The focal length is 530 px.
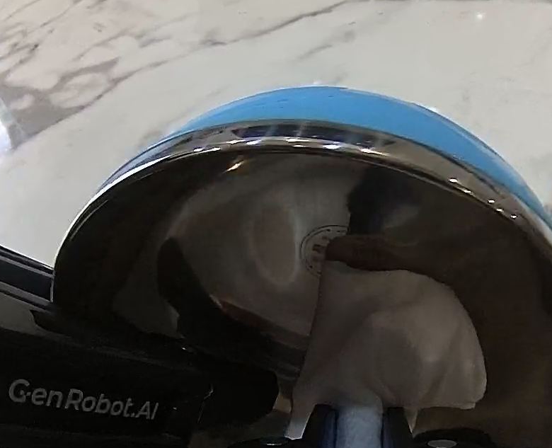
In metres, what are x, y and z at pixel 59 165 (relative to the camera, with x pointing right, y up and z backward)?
(-0.134, 0.038, -0.306)

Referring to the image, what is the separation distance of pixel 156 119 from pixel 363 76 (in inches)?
4.95

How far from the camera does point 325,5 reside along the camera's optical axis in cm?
37.7

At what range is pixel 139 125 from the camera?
31.4cm

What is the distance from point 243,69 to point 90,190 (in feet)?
0.404

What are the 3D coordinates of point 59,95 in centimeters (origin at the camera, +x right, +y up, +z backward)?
(-16.2, 9.8, -36.6)

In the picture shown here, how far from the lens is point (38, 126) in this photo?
0.345m

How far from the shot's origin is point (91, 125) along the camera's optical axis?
1.073 ft

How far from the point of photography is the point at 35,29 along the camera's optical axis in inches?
18.81

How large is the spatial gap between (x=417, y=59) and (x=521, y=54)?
6.8 cm

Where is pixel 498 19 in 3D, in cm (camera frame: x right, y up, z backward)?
(15.0, 15.0, -33.4)

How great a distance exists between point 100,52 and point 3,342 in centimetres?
36.9

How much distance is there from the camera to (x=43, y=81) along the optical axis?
0.389 meters

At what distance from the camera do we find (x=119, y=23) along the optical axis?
0.428 metres

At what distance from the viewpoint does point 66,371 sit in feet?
0.284

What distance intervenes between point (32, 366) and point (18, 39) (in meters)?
0.500

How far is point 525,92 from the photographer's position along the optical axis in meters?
0.275
